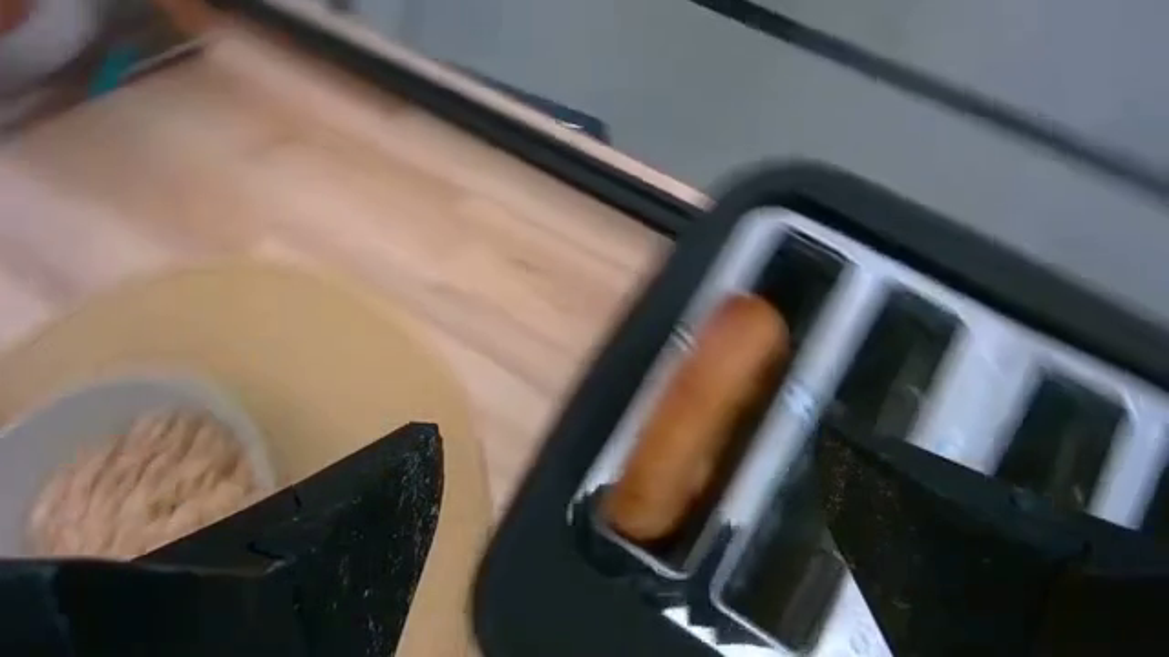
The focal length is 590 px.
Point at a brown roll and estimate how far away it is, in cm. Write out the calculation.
Pixel: (698, 418)
Endpoints: (626, 537), (769, 304)
Span in the image = √((769 - 626)² + (537 - 304)²) = 273 px
Actual span ≈ 9.3 cm
Depth = focal length · actual span / span in the image = 590 · 9.3 / 273 = 20.1 cm
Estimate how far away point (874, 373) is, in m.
0.21
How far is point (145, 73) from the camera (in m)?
0.45
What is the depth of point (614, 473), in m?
0.20
